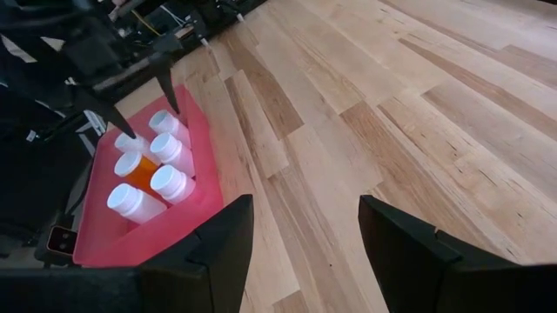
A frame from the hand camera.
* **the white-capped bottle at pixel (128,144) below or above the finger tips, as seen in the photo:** above
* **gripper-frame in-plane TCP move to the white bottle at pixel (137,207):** 200 millimeters left / 137 millimeters down
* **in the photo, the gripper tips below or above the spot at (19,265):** above
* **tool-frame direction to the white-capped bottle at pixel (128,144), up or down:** down
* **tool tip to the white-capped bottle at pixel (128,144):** 402 millimeters
